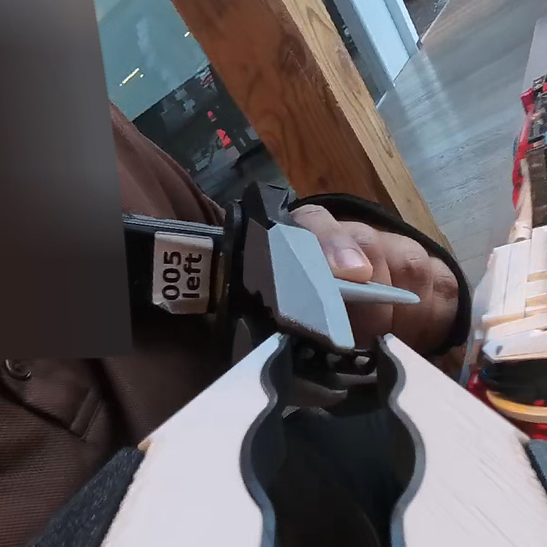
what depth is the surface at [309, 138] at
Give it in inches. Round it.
The camera is 43 in from the surface at [309, 138].
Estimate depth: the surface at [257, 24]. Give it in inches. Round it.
Around 40 in.
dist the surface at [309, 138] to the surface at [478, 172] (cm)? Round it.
They're about 143 cm apart.
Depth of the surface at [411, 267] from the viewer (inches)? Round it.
About 9 in.
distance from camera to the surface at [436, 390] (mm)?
The surface at [436, 390] sits about 104 mm away.
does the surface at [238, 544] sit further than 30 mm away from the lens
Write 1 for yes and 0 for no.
1
